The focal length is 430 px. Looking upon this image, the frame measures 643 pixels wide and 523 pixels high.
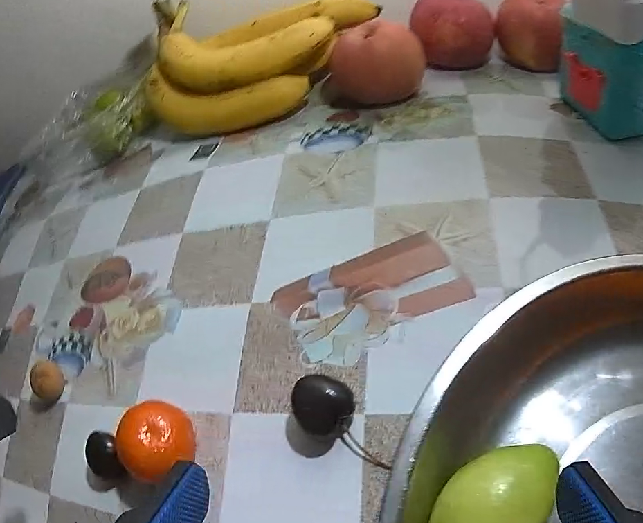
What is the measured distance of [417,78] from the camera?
29.4 cm

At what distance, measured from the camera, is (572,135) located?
0.25m

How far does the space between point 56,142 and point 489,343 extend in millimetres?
450

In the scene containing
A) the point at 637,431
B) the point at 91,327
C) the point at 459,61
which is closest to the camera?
the point at 637,431

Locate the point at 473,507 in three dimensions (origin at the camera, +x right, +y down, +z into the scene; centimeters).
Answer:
(4.8, 7.7, 11.2)

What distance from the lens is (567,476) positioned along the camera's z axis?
87 millimetres

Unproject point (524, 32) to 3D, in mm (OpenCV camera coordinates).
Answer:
(153, -197, 283)

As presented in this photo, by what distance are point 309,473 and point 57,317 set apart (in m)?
0.24

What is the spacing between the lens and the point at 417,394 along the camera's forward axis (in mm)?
174

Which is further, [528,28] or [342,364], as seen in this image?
[528,28]

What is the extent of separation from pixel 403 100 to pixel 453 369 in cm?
23.8

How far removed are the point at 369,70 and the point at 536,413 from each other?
24.8cm

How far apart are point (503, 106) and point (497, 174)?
0.08 meters

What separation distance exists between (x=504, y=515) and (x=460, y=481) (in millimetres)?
20

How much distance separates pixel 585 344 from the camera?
15.7 cm

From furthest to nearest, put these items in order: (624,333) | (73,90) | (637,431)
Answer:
(73,90), (624,333), (637,431)

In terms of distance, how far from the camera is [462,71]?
1.074 ft

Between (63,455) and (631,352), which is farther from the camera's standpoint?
(63,455)

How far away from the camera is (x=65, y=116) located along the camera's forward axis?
1.504 feet

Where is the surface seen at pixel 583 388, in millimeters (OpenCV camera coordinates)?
(113, 51, 152)

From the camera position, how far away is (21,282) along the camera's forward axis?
0.33 metres

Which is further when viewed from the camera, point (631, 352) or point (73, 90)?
point (73, 90)

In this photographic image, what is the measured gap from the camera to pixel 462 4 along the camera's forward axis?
294mm
